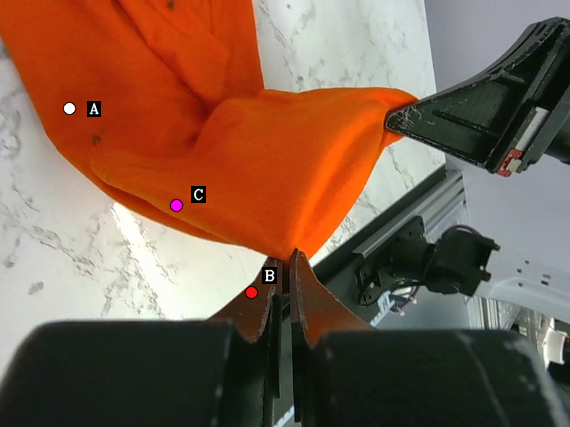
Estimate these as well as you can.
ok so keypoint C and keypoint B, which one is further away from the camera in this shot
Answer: keypoint C
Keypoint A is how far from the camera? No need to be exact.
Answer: around 26 cm
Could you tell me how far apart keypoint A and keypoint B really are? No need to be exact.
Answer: around 24 cm
